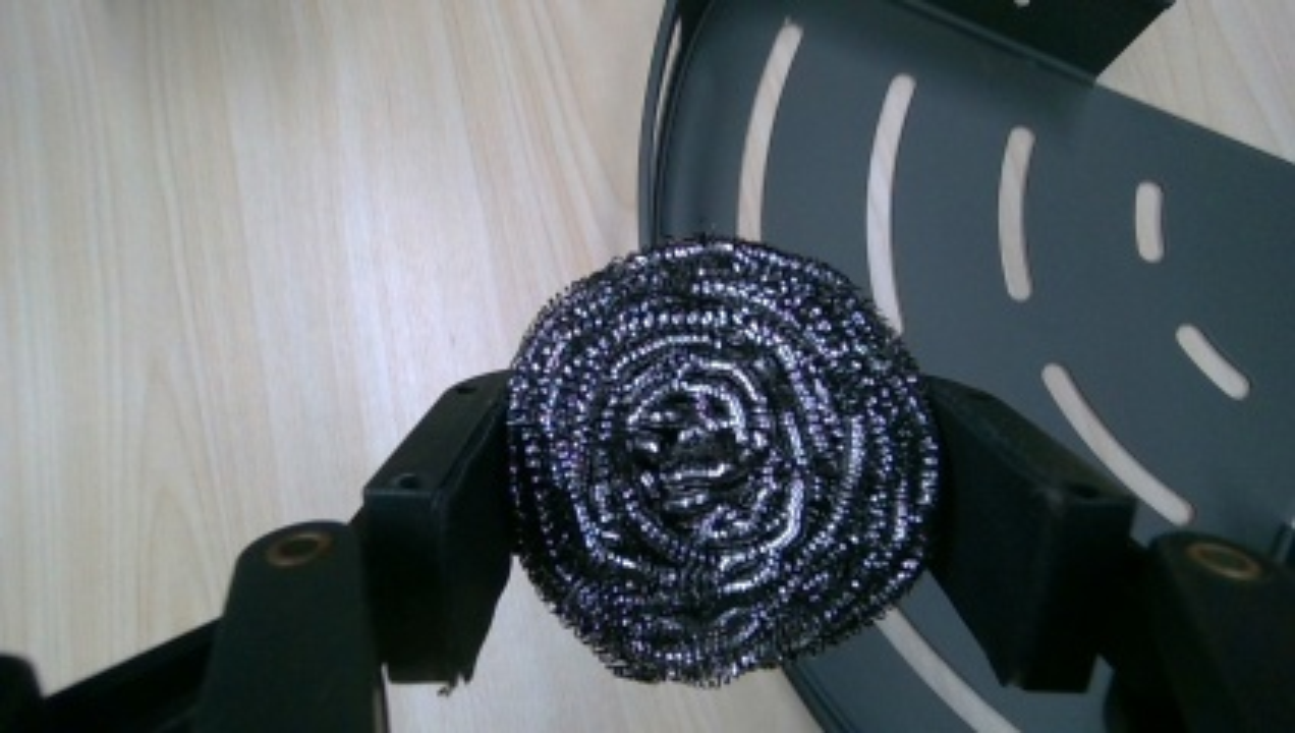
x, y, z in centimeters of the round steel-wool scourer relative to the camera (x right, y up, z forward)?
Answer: [0.8, -0.9, 6.9]
